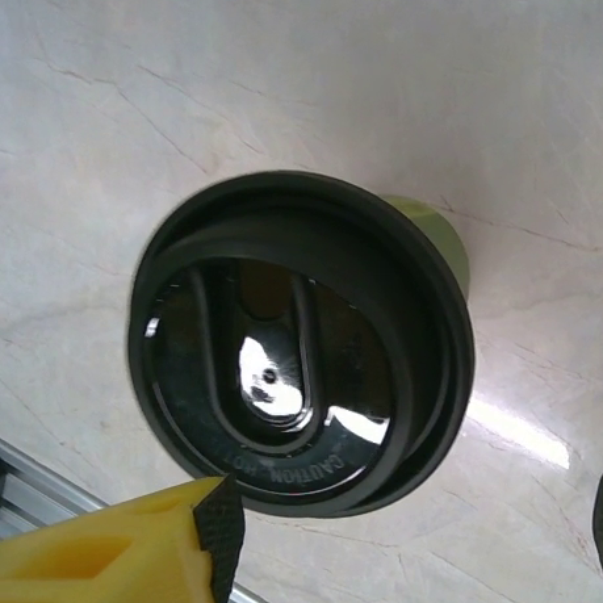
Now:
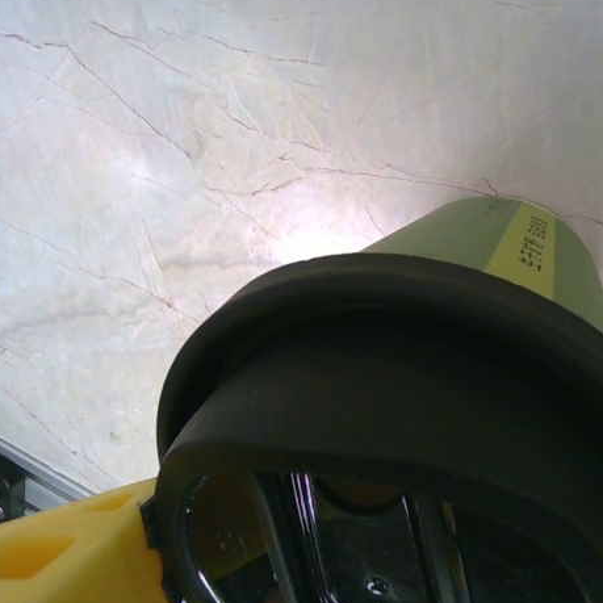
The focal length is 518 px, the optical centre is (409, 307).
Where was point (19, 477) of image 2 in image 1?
[1, 471]
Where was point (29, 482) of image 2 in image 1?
[10, 477]
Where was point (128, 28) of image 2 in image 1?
[167, 71]
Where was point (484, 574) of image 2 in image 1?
moved
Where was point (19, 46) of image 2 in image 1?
[73, 81]
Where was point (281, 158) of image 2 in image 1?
hidden
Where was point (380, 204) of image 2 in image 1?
hidden
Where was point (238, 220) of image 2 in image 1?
hidden
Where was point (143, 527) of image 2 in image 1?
on the gripper
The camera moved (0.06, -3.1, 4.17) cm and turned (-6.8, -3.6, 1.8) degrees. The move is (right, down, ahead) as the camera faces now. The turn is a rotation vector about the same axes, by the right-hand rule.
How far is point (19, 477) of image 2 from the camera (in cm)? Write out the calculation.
Same point in image 1: (1, 471)
Lens distortion: small
Corrected for the turn = (1, 471) rotated by (6.8, 3.6, -1.8) degrees = (66, 411)
Disparity in y = 411 - 477 = -66 px
Pixels from centre = 411 - 307 = 104 px
Depth = (focal length · move down - pixels from centre · move ahead) / disparity = (518 · (-3.1) - 104 · 4.17) / (-66) = (-1605.8 - 433.68) / (-66) = -2039.48 / (-66) = 30.9 cm
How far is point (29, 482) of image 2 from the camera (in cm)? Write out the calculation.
Same point in image 1: (10, 477)
Lens distortion: small
Corrected for the turn = (10, 477) rotated by (6.8, 3.6, -1.8) degrees = (75, 416)
Disparity in y = 416 - 482 = -66 px
Pixels from centre = 416 - 307 = 109 px
Depth = (focal length · move down - pixels from centre · move ahead) / disparity = (518 · (-3.1) - 109 · 4.17) / (-66) = (-1605.8 - 454.53) / (-66) = -2060.33 / (-66) = 31.2 cm
